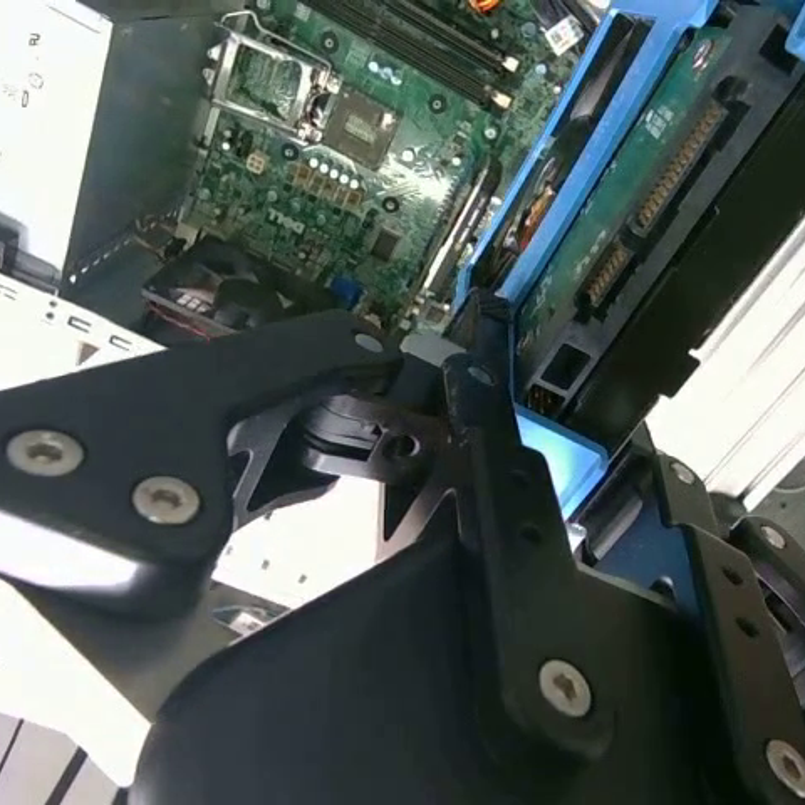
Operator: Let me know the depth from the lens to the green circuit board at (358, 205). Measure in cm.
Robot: Approx. 46.3 cm.
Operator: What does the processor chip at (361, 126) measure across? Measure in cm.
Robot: Approx. 4.2 cm.
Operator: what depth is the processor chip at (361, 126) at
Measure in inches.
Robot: Approx. 17.1 in.
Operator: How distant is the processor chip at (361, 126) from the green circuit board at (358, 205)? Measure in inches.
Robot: Approx. 2.1 in.
